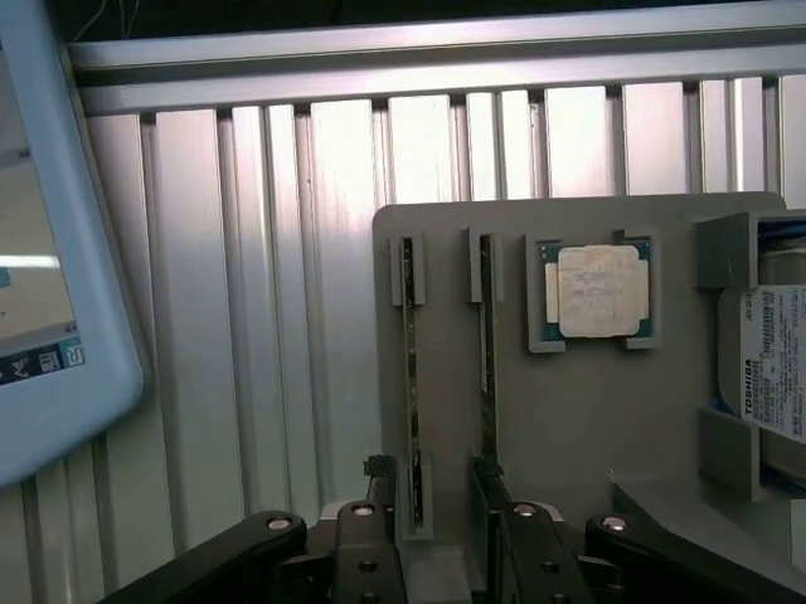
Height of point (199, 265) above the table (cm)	0.0
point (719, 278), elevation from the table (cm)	2.4
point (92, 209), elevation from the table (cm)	2.9
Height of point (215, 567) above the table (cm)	17.6
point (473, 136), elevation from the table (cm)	0.0
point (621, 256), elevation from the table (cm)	2.1
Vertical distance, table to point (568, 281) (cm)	2.1
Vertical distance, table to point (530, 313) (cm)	1.8
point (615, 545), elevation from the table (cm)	16.4
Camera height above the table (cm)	25.5
